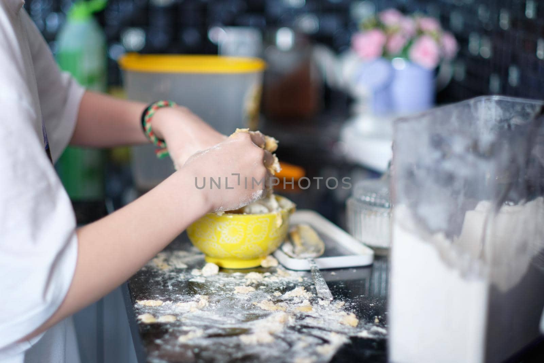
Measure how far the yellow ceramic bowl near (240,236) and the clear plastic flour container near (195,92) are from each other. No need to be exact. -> Approximately 46 cm.
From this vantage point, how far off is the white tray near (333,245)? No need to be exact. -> Roughly 107 cm.
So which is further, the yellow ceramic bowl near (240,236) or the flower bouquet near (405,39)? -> My answer is the flower bouquet.
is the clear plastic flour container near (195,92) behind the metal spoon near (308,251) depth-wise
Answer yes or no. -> Yes.
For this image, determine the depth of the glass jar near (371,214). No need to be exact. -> 105 cm from the camera.
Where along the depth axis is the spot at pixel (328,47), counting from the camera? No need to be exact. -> Around 199 cm.
